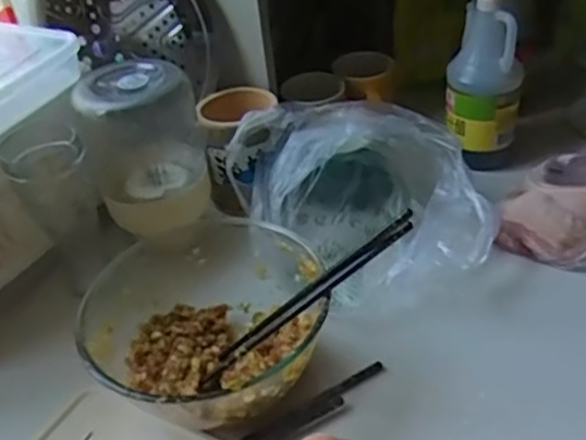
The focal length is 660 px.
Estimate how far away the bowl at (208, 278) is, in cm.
56.3
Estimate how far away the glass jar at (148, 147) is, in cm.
68.4
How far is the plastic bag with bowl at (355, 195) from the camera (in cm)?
67.8
